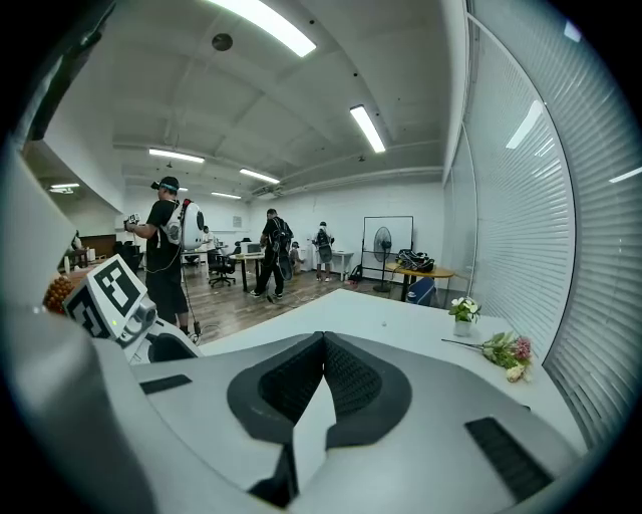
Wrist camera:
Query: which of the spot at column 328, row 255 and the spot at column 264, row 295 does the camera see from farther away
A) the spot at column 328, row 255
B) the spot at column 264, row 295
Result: A) the spot at column 328, row 255
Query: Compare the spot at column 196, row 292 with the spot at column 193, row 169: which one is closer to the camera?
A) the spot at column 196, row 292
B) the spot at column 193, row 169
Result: A) the spot at column 196, row 292
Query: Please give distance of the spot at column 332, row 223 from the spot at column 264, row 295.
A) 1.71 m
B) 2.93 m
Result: B) 2.93 m
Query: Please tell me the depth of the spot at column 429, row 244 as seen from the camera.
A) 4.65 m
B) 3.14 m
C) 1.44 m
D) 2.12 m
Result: B) 3.14 m
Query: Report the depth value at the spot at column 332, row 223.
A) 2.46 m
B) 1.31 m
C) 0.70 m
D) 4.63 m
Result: D) 4.63 m
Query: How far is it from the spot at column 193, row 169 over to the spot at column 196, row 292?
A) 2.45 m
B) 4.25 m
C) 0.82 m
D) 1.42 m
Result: B) 4.25 m
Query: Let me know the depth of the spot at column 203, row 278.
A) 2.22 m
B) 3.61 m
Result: B) 3.61 m
